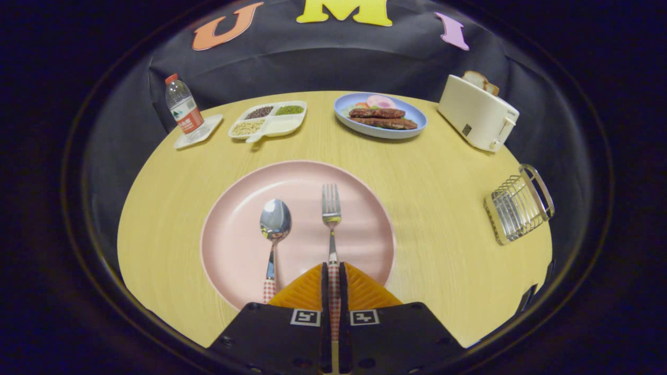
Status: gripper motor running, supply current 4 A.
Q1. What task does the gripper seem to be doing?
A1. It seems to be picking up or placing the fork on the plate.

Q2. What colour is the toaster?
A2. White or cream

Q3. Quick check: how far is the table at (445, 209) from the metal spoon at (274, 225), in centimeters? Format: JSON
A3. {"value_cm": 21.5}

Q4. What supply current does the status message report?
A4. 4 A

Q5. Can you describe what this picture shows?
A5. A gripper reaches over a table set with a large plate, a spoon and a fork, with food, a bottle, a toaster and a wire basket around it.

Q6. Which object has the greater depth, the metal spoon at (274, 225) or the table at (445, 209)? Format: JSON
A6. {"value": "table"}

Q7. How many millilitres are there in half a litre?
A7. 500 millilitres

